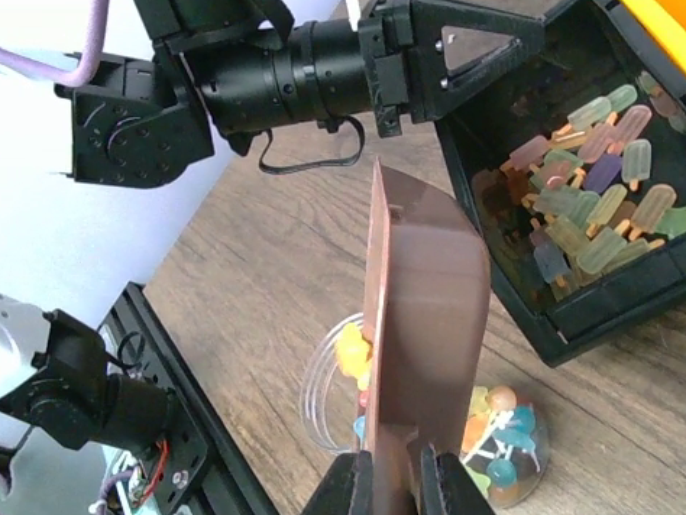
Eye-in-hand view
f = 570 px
depth to the spot at pixel 236,479: 45 centimetres.
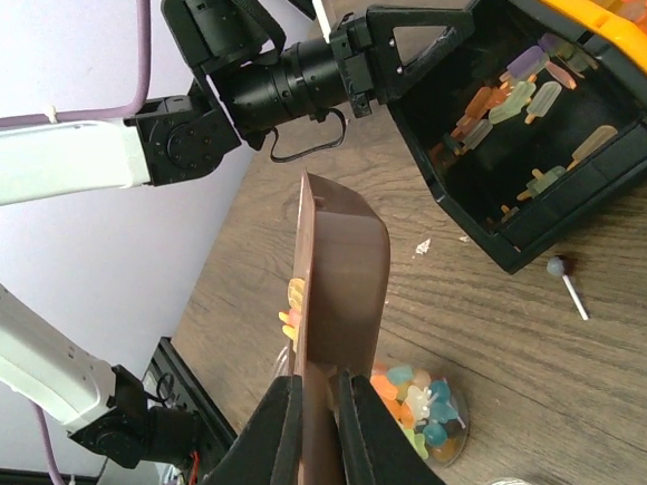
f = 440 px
depth to the spot at pixel 222,446: 49 centimetres.
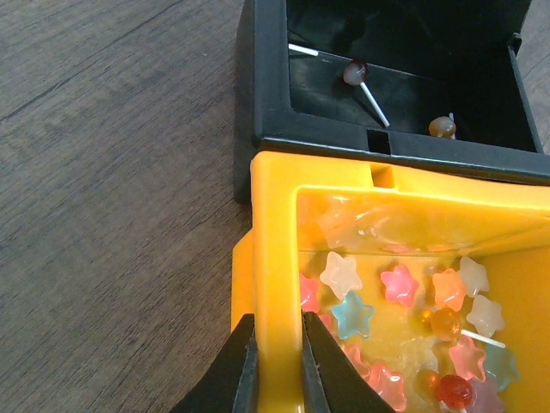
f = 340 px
depth to the spot at pixel 136,213: 14 centimetres.
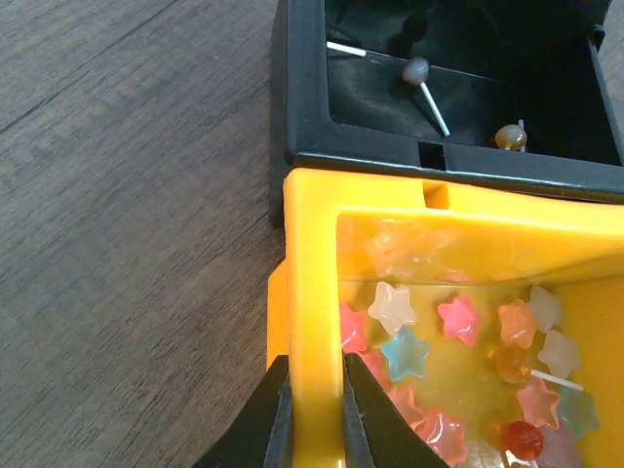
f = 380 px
depth to the spot at pixel 49,265: 13 centimetres.
